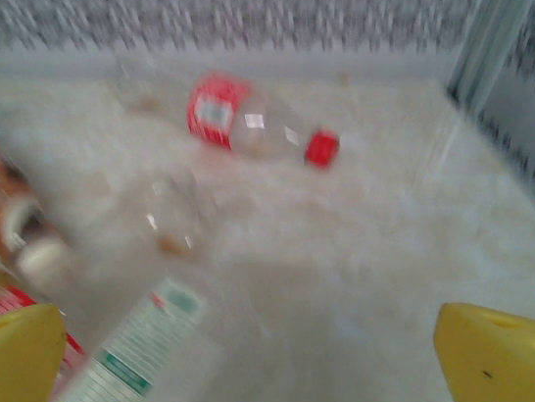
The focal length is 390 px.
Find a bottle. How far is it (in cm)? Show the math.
Location: (224, 110)
Endpoints: (213, 142), (238, 77)
Size in the image = sqrt((238 - 213)**2 + (142 - 77)**2) = 70 px
Real size ~ 6.3 cm
Distance = focal length * real size / size in the image = 390 * 6.3 / 70 = 35.1 cm
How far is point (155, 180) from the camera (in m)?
0.33
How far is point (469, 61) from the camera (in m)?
0.48
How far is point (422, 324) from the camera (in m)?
0.24
